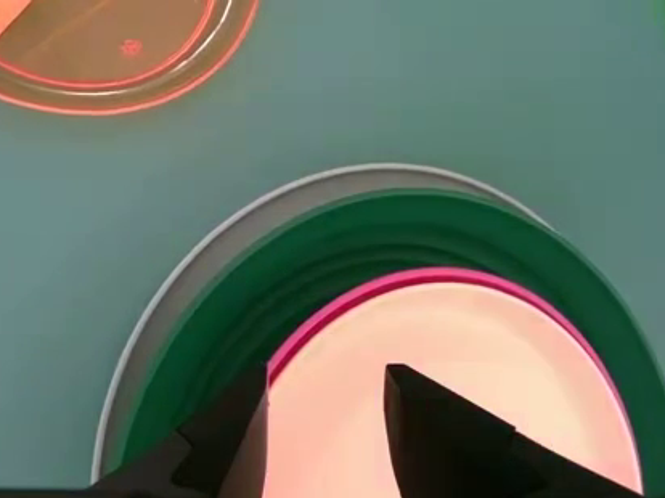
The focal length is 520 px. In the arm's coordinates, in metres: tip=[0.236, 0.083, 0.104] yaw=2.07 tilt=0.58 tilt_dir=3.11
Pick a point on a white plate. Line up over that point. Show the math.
White plate: at (179, 289)
Spot straight below the gripper: (218, 376)
Gap right in the image ≈ -0.018 m
Gap up in the image ≈ 0.034 m
Image right, in the arm's axes = (cos(yaw), sin(yaw)) = (cos(2.07), sin(2.07)) = (-0.479, 0.878)
Image up, in the arm's axes = (-sin(yaw), cos(yaw)) = (-0.878, -0.479)
Move = gap right · image right + gap up · image up = -0.018 · (-0.479, 0.878) + 0.034 · (-0.878, -0.479) = (-0.021, -0.032) m
New position = tip + move = (0.236, 0.083) + (-0.021, -0.032) = (0.215, 0.051) m
Distance to move = √((-0.021)² + (-0.032)²) = 0.038 m
Lined up to begin with (within 0.02 m)? 0.038 ≥ 0.02, so no
